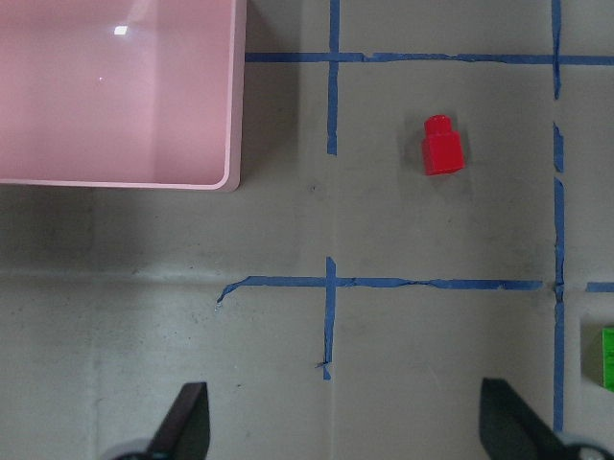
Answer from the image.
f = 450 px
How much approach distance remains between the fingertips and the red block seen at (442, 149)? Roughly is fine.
29 centimeters
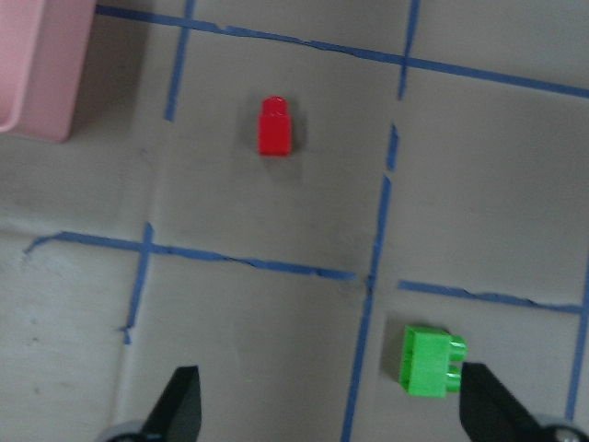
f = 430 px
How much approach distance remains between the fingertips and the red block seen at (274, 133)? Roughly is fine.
27 centimeters
